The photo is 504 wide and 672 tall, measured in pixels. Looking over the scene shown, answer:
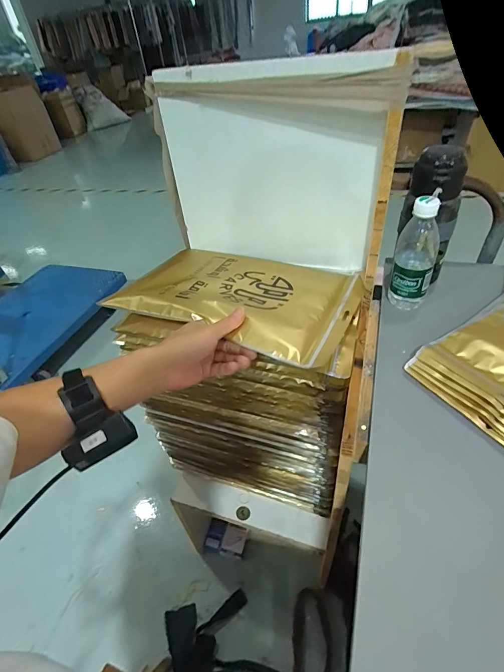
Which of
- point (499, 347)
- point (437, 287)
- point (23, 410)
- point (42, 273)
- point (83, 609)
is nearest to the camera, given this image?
point (23, 410)

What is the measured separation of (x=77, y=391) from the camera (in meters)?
0.374

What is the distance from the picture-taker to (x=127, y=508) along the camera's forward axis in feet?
3.537

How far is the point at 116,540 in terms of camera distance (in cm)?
101.2

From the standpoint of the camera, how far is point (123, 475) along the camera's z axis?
1.164 m

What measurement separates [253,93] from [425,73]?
94.09 inches

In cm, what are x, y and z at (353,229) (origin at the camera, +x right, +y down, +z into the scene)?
(16.6, -17.4, 57.6)

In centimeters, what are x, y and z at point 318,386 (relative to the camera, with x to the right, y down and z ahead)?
(9.2, 7.0, 48.6)

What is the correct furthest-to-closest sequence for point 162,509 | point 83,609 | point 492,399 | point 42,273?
1. point 42,273
2. point 162,509
3. point 83,609
4. point 492,399

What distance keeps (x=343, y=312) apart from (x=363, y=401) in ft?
0.420

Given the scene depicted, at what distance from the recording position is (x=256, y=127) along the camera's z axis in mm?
505

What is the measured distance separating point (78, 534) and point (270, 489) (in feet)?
2.211

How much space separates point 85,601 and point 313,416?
0.848 metres

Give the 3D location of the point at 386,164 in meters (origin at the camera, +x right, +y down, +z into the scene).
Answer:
(0.172, -0.220, 0.452)

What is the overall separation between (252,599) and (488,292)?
883mm

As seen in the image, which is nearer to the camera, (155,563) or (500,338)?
(500,338)

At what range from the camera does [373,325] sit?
0.602 metres

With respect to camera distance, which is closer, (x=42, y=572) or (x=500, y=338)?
(x=500, y=338)

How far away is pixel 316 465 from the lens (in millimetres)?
605

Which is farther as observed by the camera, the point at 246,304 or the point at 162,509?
the point at 162,509

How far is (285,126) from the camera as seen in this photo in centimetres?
49.0

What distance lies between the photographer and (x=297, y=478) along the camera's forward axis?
0.665m

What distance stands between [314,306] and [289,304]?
0.115 feet
